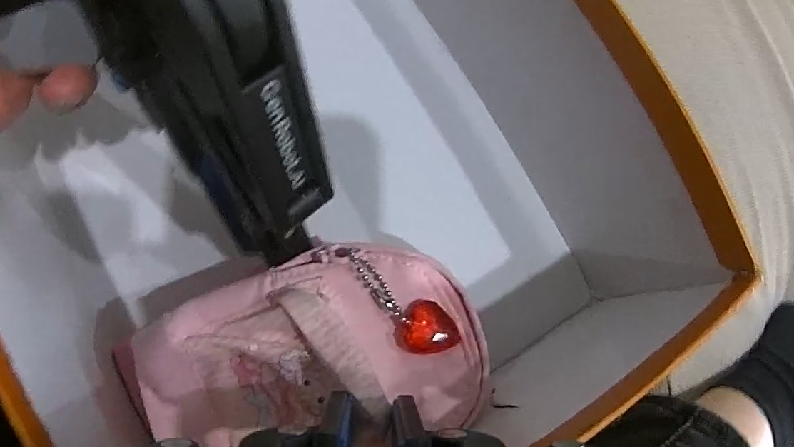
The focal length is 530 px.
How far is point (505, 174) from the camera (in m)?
0.231
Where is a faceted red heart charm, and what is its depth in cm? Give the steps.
Location: (428, 328)
Edge pixels: (405, 311), (444, 350)
Size in the image = √((444 − 405)² + (350 − 311)²) = 55 px
Actual size ≈ 1.5 cm
Depth = focal length × actual size / size in the image = 530 × 1.5 / 55 = 14.5 cm
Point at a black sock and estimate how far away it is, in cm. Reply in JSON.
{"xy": [785, 373], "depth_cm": 24.7}
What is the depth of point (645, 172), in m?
0.165
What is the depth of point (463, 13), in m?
0.209
